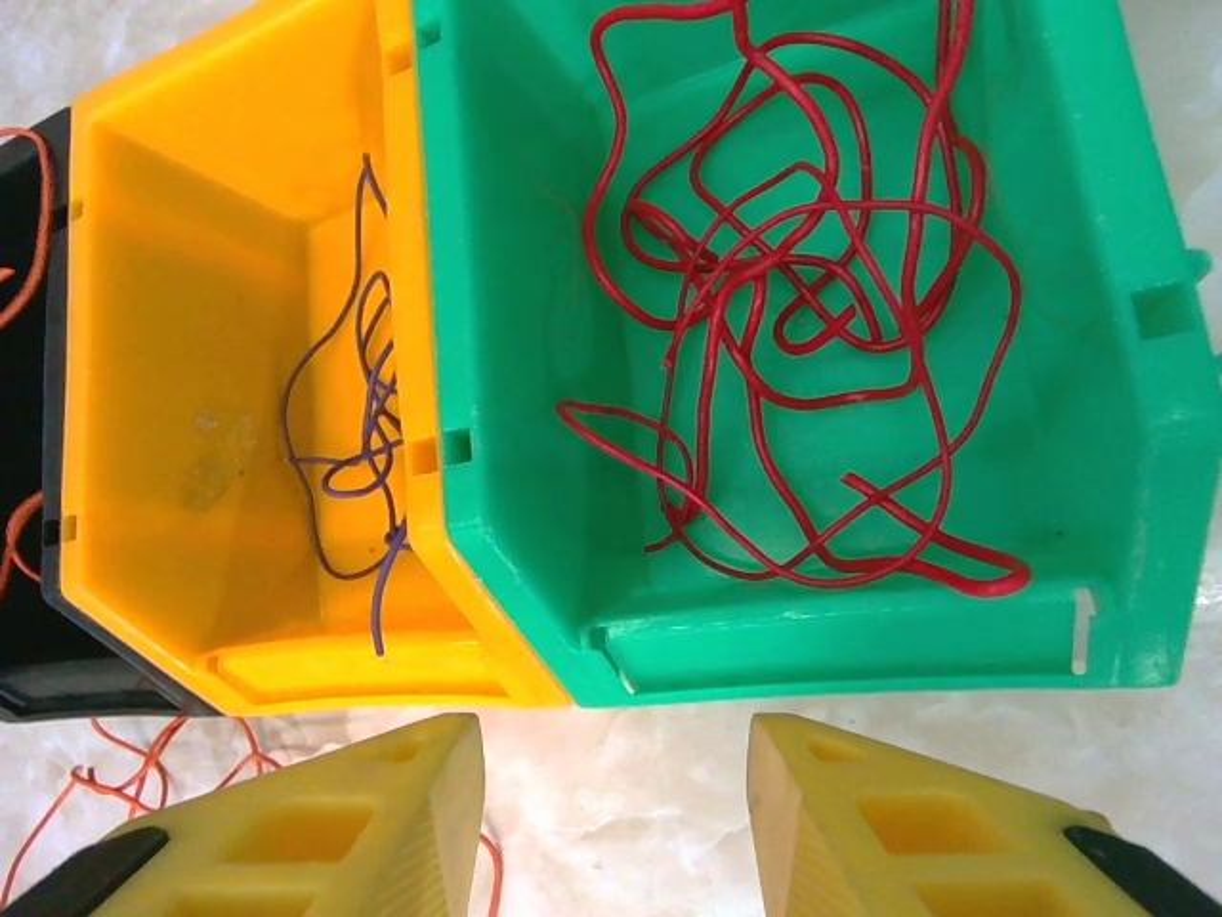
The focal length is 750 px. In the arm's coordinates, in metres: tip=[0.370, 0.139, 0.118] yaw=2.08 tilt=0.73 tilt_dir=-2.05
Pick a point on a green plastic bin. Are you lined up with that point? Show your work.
Green plastic bin: pixel (1070, 383)
Where the gripper would land if lowered straight down: (763, 679)
Offset right in the image ~ 0.059 m
Offset up in the image ~ 0.055 m
Image right, in the arm's axes = (cos(yaw), sin(yaw)) = (cos(2.08), sin(2.08)) = (-0.487, 0.873)
Image up, in the arm's axes = (-sin(yaw), cos(yaw)) = (-0.873, -0.487)
Move = offset right * image right + offset up * image up = 0.059 * (-0.487, 0.873) + 0.055 * (-0.873, -0.487) = (-0.077, 0.025) m
Target = tip + move = (0.370, 0.139) + (-0.077, 0.025) = (0.293, 0.164) m
Length of the move = sqrt((-0.077)**2 + 0.025**2) = 0.081 m
Lined up (within 0.02 m)? 0.081 >= 0.02, so no
